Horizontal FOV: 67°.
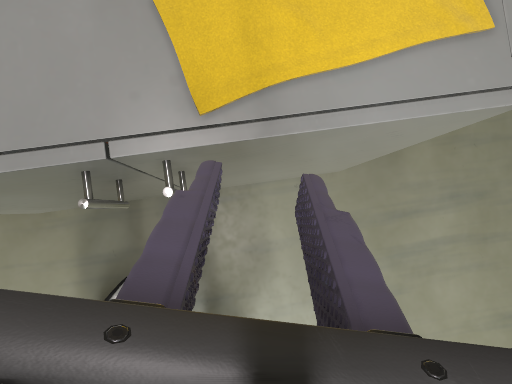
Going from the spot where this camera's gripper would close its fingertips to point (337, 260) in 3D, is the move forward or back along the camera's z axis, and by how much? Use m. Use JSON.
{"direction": "back", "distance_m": 0.083}

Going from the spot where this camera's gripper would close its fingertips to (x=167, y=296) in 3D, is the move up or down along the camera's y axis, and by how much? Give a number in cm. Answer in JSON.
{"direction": "down", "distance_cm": 2.8}

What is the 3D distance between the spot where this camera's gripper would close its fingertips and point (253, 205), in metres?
1.031

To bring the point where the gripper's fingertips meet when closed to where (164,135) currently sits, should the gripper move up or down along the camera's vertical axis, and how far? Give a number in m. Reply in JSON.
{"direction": "up", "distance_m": 0.055}

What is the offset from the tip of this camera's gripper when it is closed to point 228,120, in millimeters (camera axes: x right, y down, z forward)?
(-30, -70, 182)

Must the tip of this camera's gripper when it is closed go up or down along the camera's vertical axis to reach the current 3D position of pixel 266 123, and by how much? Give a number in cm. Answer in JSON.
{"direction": "up", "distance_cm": 6.8}

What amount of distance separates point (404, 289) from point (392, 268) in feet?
0.257

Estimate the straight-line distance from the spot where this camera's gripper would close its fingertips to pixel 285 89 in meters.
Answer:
0.215

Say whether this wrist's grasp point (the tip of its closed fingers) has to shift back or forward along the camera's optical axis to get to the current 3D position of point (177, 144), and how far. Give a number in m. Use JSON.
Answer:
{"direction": "forward", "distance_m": 0.180}

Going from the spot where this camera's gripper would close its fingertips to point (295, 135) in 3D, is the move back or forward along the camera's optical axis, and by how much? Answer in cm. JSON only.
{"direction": "forward", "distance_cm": 19.7}

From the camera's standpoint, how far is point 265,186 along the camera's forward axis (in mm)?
1244

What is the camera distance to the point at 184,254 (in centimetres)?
11.6

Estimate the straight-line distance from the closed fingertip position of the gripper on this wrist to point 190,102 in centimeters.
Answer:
21.2

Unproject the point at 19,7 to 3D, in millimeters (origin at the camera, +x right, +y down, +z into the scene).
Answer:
(-235, -184, 384)

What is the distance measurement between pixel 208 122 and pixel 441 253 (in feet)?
3.706

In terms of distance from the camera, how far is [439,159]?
4.200 ft

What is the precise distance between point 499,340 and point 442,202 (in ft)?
1.601

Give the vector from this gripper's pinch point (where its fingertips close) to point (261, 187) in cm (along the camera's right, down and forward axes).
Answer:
(1.6, -1.2, 103.4)

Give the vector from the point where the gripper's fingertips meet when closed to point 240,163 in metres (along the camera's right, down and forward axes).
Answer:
(-0.026, -0.041, 0.380)

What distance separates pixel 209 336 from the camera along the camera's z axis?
0.072m
